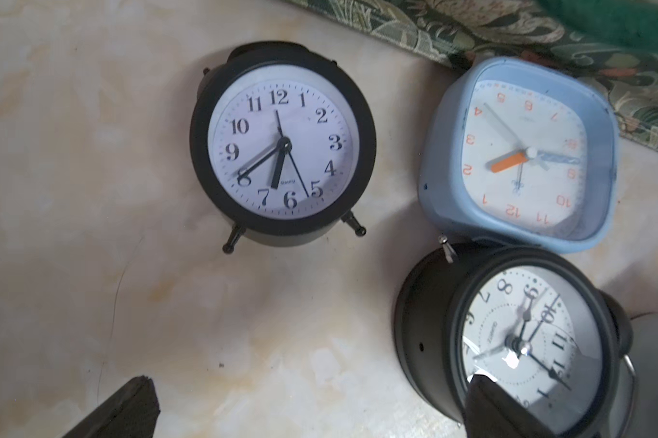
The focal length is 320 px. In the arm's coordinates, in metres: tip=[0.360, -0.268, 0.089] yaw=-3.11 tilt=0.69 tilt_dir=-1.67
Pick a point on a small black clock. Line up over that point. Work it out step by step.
Small black clock: at (283, 145)
Going straight down, the gripper lands at: (290, 349)
Offset right in the image ≈ -0.005 m
Offset up in the image ≈ 0.091 m
Image right, in the arm's axes = (cos(yaw), sin(yaw)) = (cos(-3.11), sin(-3.11)) = (-1.000, -0.032)
Image up, in the arm's axes = (-sin(yaw), cos(yaw)) = (0.032, -1.000)
Move = offset right × image right + offset up × image up = -0.005 × (-1.000, -0.032) + 0.091 × (0.032, -1.000) = (0.008, -0.091) m
New position = tip + move = (0.360, -0.268) + (0.008, -0.091) = (0.368, -0.359) m
Distance to move = √(0.008² + (-0.091)²) = 0.091 m
Already lined up (within 0.02 m)? 0.091 ≥ 0.02, so no
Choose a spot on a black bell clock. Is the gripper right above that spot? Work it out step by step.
Black bell clock: at (524, 342)
Going straight down, the gripper lands at: (290, 349)
Offset right in the image ≈ 0.104 m
Offset up in the image ≈ 0.006 m
Image right, in the arm's axes = (cos(yaw), sin(yaw)) = (cos(-3.11), sin(-3.11)) = (-1.000, -0.032)
Image up, in the arm's axes = (-sin(yaw), cos(yaw)) = (0.032, -1.000)
Move = offset right × image right + offset up × image up = 0.104 × (-1.000, -0.032) + 0.006 × (0.032, -1.000) = (-0.104, -0.009) m
New position = tip + move = (0.360, -0.268) + (-0.104, -0.009) = (0.256, -0.277) m
Distance to move = √((-0.104)² + (-0.009)²) = 0.104 m
Lined up (within 0.02 m)? 0.104 ≥ 0.02, so no
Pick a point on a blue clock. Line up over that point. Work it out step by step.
Blue clock: at (519, 154)
Going straight down, the gripper lands at: (290, 349)
Offset right in the image ≈ 0.120 m
Offset up in the image ≈ 0.093 m
Image right, in the arm's axes = (cos(yaw), sin(yaw)) = (cos(-3.11), sin(-3.11)) = (-1.000, -0.032)
Image up, in the arm's axes = (-sin(yaw), cos(yaw)) = (0.032, -1.000)
Move = offset right × image right + offset up × image up = 0.120 × (-1.000, -0.032) + 0.093 × (0.032, -1.000) = (-0.117, -0.097) m
New position = tip + move = (0.360, -0.268) + (-0.117, -0.097) = (0.243, -0.365) m
Distance to move = √((-0.117)² + (-0.097)²) = 0.152 m
Already lined up (within 0.02 m)? 0.152 ≥ 0.02, so no
